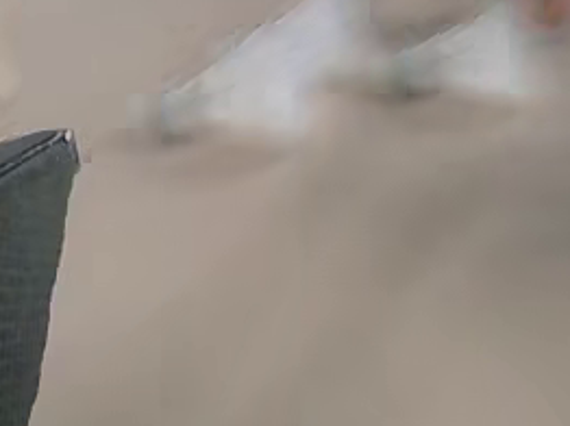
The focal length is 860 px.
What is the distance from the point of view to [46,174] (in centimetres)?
8.9

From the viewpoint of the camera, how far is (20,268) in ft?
0.270

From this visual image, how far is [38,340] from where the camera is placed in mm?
88

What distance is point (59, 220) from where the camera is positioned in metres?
0.094

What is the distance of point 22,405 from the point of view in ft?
0.274
